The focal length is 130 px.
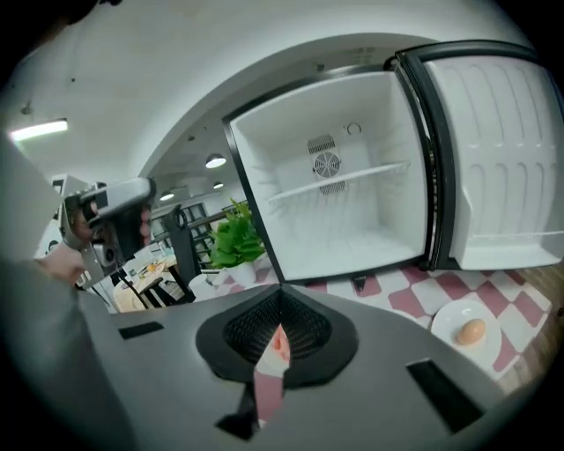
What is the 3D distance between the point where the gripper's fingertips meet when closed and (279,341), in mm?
226

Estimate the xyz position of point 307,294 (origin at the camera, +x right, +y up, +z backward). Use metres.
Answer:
(0.017, -0.051, -0.086)

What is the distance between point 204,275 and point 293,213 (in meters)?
0.41

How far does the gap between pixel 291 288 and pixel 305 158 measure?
17.19 inches

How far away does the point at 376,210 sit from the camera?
428 mm

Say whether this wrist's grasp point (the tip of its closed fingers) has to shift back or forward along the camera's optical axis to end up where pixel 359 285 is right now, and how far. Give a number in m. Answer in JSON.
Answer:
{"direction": "forward", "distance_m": 0.181}

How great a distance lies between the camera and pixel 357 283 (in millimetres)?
296

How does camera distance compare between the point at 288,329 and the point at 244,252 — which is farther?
the point at 244,252

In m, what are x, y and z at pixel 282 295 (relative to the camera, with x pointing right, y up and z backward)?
(0.000, -0.057, -0.096)

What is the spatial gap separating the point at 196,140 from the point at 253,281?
398.2 centimetres

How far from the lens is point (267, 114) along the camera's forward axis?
254mm

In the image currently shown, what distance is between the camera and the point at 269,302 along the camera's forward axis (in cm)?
8.6

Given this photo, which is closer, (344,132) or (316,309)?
(316,309)

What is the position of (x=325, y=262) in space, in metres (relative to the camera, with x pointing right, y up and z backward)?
(0.123, -0.115, -0.360)

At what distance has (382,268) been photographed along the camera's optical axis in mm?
282

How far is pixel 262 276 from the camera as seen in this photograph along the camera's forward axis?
492 mm

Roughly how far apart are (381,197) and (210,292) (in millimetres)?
684

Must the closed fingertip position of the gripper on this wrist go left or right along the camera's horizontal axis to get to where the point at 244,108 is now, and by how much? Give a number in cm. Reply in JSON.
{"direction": "left", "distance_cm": 7.5}

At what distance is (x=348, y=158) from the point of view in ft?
1.29

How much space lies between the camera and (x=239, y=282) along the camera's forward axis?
0.45 metres

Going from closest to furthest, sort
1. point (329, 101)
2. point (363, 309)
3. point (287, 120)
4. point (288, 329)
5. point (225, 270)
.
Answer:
1. point (363, 309)
2. point (288, 329)
3. point (329, 101)
4. point (287, 120)
5. point (225, 270)

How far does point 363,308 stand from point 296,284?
32.0cm

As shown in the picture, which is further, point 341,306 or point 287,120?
point 287,120

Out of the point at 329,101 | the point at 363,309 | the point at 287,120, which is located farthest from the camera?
the point at 287,120

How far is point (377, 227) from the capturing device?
0.42 meters

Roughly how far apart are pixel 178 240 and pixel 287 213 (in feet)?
2.77

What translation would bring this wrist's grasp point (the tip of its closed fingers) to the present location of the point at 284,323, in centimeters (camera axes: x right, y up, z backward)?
(0.9, -3.2, 1.1)
